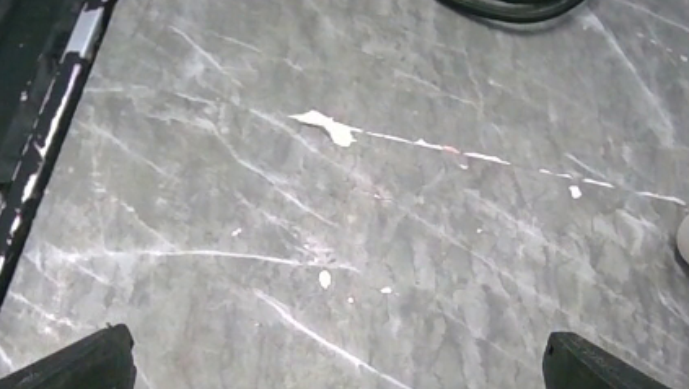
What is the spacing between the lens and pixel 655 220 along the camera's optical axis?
1.207 feet

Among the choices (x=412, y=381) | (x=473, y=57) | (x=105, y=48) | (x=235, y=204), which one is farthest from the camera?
(x=473, y=57)

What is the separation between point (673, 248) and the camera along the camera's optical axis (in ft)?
1.186

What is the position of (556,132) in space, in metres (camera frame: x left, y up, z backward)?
(-0.115, 0.033, -0.386)

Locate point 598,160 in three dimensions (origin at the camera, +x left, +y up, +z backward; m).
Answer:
(-0.137, 0.018, -0.381)

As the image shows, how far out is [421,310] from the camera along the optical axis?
32.5cm

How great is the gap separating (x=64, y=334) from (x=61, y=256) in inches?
1.43

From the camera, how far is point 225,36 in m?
0.384

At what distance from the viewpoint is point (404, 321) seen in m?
0.321

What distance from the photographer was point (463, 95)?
388 mm

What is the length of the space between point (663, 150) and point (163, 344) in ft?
0.934

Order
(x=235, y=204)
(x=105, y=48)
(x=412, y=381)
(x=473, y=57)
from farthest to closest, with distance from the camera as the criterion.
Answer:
(x=473, y=57)
(x=105, y=48)
(x=235, y=204)
(x=412, y=381)

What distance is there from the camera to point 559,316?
0.334 metres

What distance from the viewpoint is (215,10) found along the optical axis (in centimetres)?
39.2

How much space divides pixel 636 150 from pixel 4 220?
0.322 m

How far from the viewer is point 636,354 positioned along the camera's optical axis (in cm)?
33.0

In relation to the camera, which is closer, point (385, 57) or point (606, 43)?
point (385, 57)

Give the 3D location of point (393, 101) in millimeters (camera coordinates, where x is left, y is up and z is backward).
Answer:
(-26, 48, -380)

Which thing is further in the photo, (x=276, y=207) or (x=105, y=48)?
(x=105, y=48)

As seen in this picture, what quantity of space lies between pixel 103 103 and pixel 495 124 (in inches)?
7.93

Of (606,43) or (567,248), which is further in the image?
(606,43)

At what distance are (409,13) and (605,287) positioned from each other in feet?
0.611

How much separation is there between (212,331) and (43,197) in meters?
0.100
